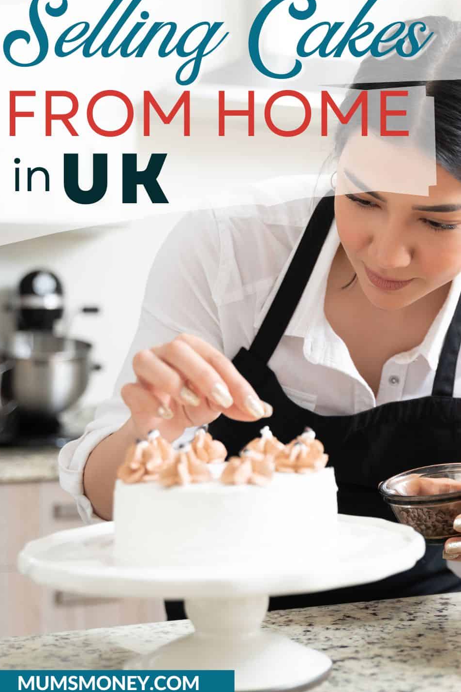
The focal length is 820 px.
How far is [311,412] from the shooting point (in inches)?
54.8

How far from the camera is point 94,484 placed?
1.19 m

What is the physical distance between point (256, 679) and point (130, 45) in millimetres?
1377

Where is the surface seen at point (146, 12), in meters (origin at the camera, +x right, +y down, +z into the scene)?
(-0.18, -0.72, 1.78)

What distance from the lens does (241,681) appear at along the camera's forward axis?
0.76 meters

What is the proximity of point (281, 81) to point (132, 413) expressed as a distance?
1269mm

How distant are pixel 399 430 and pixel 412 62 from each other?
59 centimetres

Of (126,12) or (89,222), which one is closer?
(126,12)

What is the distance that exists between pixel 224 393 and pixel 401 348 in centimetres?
65

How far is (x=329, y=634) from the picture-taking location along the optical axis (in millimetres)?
965

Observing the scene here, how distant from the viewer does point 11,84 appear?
236cm

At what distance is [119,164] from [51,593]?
4.11 feet

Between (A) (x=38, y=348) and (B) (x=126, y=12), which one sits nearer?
(B) (x=126, y=12)

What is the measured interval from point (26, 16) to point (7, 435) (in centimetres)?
121

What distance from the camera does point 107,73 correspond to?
95.5 inches

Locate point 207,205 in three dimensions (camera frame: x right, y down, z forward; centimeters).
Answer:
(-4, -24, 142)

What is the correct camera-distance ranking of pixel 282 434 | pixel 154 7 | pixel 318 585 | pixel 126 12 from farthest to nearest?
pixel 154 7 → pixel 126 12 → pixel 282 434 → pixel 318 585

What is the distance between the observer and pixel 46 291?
8.80 feet

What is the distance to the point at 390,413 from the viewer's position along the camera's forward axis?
1.38 meters

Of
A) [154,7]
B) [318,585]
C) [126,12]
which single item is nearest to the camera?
[318,585]

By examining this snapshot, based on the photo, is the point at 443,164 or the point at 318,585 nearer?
the point at 318,585

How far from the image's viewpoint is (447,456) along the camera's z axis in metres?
1.40

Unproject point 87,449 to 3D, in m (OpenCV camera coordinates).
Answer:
(-0.21, 0.15, 1.20)
